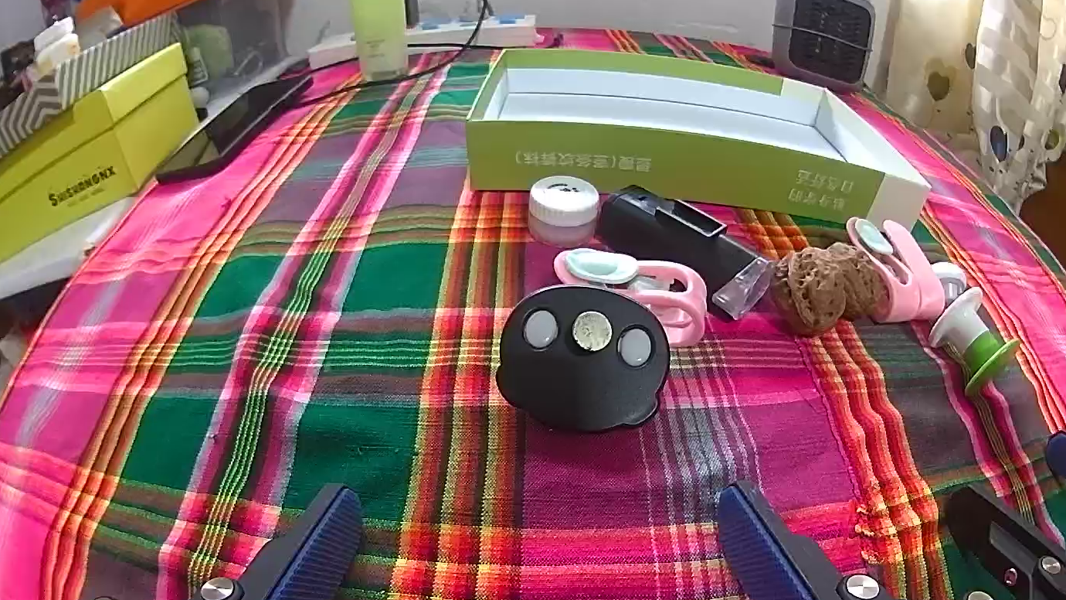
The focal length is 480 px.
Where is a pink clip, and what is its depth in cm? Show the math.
Location: (580, 266)
Edges: (578, 248), (705, 321)
Span in the image = √((705 - 578)² + (321 - 248)²) = 146 px
Physical span ≈ 4.6 cm
Depth = focal length × physical span / span in the image = 480 × 4.6 / 146 = 15.1 cm
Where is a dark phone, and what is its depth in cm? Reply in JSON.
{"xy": [250, 113], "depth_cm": 29.6}
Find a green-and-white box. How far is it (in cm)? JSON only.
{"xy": [555, 99], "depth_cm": 29.1}
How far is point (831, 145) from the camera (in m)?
0.271
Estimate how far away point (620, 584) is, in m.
0.102
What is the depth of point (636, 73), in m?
0.281
